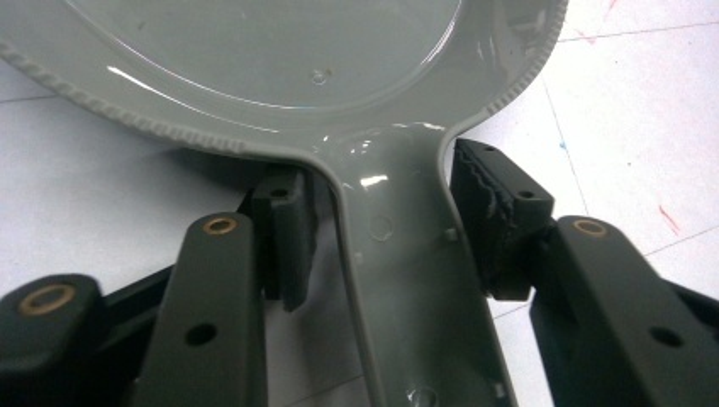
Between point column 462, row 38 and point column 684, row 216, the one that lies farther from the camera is point column 684, row 216.
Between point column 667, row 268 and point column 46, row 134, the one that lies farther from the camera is point column 667, row 268.
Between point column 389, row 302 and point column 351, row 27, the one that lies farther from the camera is point column 351, row 27.
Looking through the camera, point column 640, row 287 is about 59mm away.
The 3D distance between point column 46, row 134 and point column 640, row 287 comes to 132mm.
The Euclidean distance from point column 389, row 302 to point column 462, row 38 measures 95mm.
